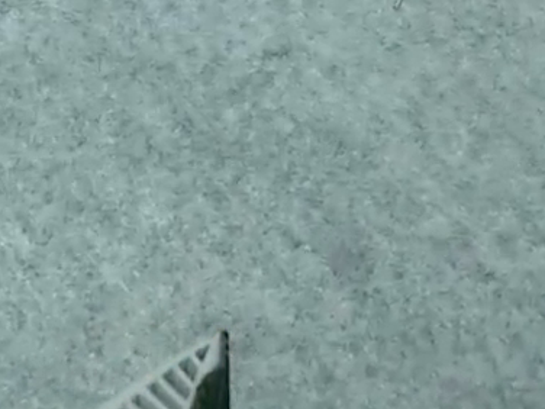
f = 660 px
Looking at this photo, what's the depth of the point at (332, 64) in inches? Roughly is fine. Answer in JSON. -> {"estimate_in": 8}
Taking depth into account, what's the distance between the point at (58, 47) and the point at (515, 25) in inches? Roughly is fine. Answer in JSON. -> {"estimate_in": 6}
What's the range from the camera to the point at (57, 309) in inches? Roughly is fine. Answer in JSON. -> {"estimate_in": 6}
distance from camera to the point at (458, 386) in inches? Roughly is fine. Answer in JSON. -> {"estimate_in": 7}
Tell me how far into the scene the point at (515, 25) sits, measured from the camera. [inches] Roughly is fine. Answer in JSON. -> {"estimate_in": 9}
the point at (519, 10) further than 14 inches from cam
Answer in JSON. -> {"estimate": false}
